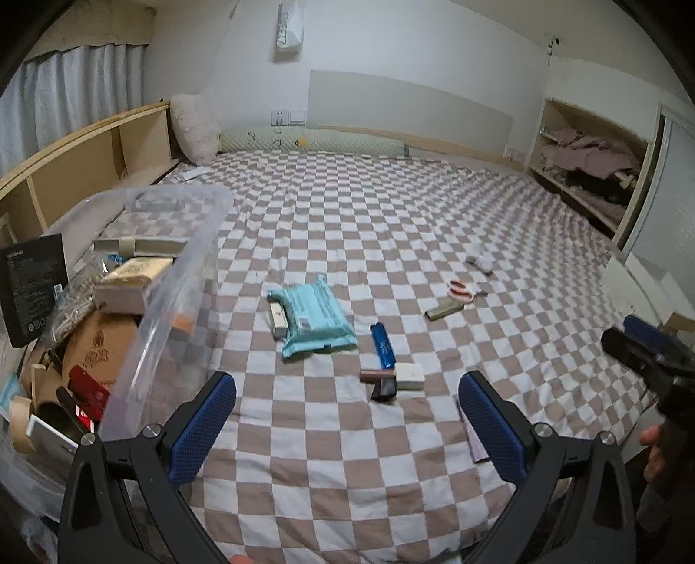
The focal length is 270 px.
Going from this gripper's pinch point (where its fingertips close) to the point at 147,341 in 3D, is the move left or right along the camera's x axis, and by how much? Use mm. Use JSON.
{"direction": "left", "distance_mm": 116}

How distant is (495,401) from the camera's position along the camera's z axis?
82 mm

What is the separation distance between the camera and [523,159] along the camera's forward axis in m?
1.270

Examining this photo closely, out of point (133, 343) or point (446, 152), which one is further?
point (446, 152)

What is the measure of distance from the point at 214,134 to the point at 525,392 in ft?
4.292

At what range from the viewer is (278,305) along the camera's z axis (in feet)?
1.319

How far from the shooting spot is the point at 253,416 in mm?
282

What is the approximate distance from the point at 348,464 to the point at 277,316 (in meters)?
0.229

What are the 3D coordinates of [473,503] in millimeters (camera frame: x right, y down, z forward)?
(147, 236, 210)

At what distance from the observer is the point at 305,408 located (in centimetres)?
30.0

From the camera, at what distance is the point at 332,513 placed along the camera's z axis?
8.10 inches

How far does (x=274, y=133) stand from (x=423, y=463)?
1.281 metres

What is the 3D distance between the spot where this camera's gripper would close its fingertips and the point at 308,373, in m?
0.223

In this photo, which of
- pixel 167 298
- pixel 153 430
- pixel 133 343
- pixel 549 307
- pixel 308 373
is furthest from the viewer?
pixel 549 307

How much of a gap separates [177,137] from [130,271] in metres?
0.998

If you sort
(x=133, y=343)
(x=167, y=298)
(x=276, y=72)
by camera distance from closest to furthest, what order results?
(x=133, y=343)
(x=167, y=298)
(x=276, y=72)

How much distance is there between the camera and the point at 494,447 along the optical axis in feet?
0.237

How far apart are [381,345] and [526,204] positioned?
1053 mm

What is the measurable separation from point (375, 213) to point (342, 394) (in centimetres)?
50.9

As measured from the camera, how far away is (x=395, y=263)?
0.533 meters

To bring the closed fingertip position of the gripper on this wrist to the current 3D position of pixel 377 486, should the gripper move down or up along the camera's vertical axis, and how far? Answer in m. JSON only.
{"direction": "down", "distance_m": 0.166}

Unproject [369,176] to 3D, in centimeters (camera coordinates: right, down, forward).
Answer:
(8.9, -43.7, 89.4)

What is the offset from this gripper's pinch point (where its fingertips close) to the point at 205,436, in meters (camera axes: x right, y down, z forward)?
(-0.052, 0.017, -0.050)

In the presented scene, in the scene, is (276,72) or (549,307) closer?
(549,307)

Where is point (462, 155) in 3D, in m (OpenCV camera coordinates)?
(0.669, -0.804, 1.253)

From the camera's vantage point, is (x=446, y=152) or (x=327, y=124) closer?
(x=327, y=124)

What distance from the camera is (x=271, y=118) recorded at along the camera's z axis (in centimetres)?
104.9
